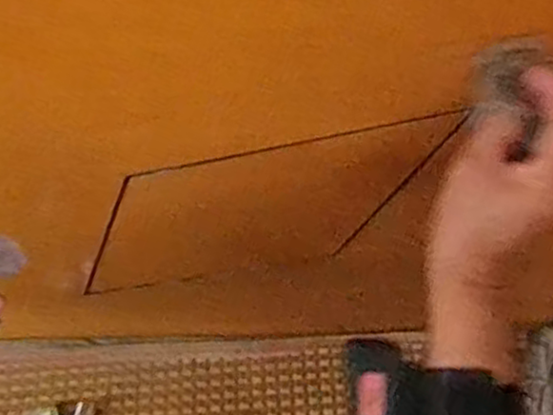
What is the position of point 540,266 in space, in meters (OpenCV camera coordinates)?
(0.280, 0.063, 0.756)

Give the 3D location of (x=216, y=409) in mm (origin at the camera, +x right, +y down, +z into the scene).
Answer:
(-60, 203, 747)

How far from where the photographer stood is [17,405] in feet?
2.480

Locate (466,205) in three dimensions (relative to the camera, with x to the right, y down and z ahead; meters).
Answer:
(0.107, -0.002, 0.399)

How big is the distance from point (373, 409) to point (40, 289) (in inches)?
19.03

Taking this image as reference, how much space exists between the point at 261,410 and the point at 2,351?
0.276 meters

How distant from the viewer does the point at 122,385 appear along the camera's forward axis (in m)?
0.761

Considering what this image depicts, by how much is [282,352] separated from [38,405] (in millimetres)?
250

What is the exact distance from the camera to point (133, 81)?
1.560 ft

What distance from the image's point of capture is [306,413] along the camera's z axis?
742 millimetres

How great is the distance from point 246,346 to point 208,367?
0.147 feet

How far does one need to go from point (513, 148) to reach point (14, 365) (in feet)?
1.929

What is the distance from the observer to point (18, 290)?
0.778m

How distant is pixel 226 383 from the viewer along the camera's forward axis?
757mm

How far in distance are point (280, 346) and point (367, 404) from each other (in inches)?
14.68

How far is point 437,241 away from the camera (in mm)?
411

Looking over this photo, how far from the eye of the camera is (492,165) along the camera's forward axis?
15.30 inches

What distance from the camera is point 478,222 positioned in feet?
1.296
